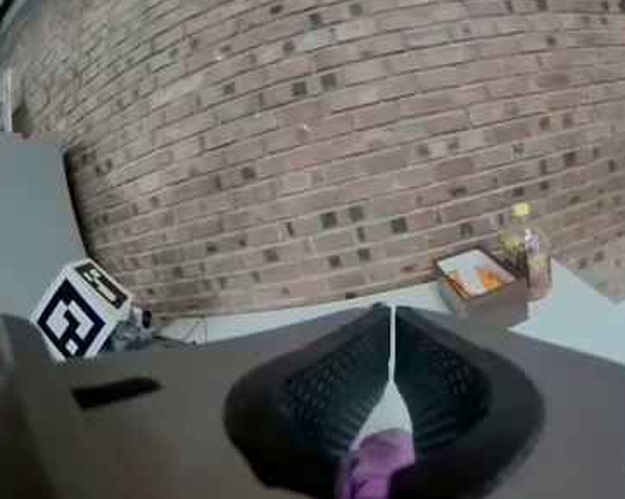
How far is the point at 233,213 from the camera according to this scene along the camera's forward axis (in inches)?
30.11

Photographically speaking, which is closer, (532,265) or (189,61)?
(532,265)

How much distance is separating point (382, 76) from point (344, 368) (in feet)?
2.131

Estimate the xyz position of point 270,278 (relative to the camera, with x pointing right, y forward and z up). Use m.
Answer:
(-0.124, 0.811, -0.086)

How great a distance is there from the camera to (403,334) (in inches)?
4.08

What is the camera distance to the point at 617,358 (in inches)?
8.61

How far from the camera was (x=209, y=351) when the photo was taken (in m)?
0.084

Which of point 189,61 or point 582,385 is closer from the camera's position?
point 582,385

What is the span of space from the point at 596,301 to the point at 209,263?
0.990 meters

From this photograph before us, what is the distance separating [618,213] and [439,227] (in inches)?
25.10

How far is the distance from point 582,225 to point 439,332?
857 millimetres

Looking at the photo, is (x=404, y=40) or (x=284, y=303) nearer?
(x=404, y=40)

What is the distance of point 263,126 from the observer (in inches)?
25.74

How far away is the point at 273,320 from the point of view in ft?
2.586

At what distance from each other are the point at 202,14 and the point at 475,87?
2.671 feet

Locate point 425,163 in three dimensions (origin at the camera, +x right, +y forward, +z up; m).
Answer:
(0.275, 0.578, 0.210)

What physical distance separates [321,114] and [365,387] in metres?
0.632

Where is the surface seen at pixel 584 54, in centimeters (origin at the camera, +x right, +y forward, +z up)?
(73.4, 32.1, 51.9)

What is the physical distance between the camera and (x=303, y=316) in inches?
29.69

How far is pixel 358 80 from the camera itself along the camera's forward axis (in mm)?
547

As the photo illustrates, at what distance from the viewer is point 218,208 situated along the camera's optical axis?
0.773 meters
